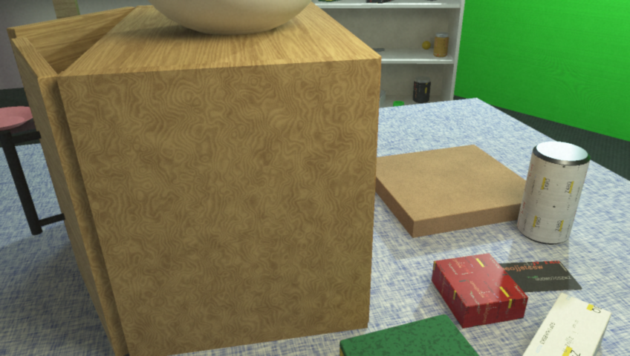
[request] is the can at pixel (552,191) more distant from the lens than the box at pixel (478,290)
True or false?
[reply] True
[request] Depth reading at the card at pixel (541,276)?
[reply] Around 0.58 metres
[request] Which is the closer of the two, pixel (534,320) or pixel (174,70)?
[reply] Pixel (174,70)
[request] Is pixel (43,300) at a shallower depth than pixel (131,333)? True or false?
[reply] False
[request] am i right that pixel (387,168) is further from camera than pixel (313,342)
True or false?
[reply] True
[request] Estimate depth: pixel (134,303).
[reply] Around 0.44 metres
[request] Could you tell me how far apart the card at pixel (541,276) and the can at pixel (552,191) really are?
[reply] Around 0.11 metres
